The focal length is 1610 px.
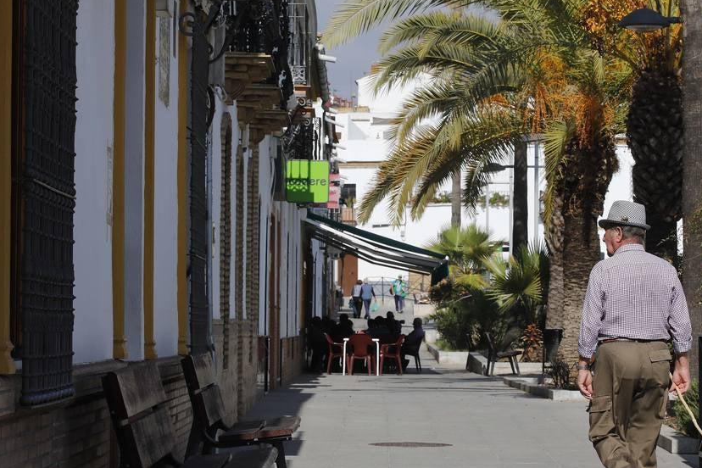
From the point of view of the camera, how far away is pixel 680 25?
21.1 meters

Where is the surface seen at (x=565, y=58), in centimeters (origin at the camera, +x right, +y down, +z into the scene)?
(326, -267, 2429)

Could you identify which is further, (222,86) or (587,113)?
(587,113)

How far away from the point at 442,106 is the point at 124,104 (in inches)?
676

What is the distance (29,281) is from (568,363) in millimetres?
18636

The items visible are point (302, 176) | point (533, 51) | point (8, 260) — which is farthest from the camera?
point (302, 176)

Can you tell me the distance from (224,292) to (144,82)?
7349 mm

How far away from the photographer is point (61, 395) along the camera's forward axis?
7282 millimetres

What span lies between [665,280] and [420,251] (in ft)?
86.8

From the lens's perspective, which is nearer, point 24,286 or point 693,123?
point 24,286

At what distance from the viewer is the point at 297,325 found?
36.1 m

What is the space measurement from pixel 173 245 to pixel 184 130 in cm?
103

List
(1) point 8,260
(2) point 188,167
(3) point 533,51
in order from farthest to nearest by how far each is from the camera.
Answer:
(3) point 533,51 → (2) point 188,167 → (1) point 8,260

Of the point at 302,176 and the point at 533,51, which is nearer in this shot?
the point at 533,51

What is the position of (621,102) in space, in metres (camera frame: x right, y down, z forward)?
(4.41, -2.15, 26.18)

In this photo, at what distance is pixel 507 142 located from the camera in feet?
97.4

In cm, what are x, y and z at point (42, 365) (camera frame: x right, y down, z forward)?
(-132, 56, 699)

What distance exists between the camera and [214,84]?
16018 millimetres

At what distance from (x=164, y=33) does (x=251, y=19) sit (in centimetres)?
575

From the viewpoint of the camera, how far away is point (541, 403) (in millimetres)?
23705

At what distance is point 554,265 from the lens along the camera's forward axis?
2930 centimetres

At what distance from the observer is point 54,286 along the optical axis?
7.36 meters

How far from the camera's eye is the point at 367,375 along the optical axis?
3420cm
